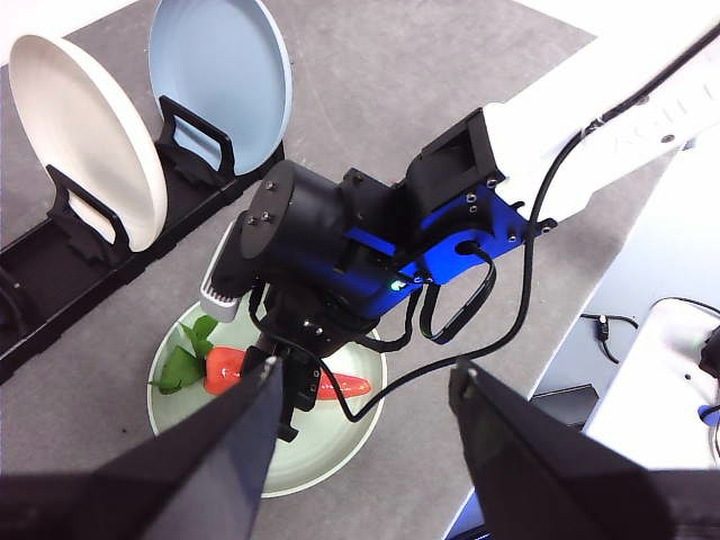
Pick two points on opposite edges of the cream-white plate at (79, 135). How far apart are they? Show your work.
Physical size ≈ 19.2 cm
Edges: (15, 43), (162, 227)
Size in pixels = √((162 - 15)² + (227 - 43)²) = 236 px
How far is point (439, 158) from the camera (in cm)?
26.4
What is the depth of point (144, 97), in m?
0.671
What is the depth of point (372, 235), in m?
0.263
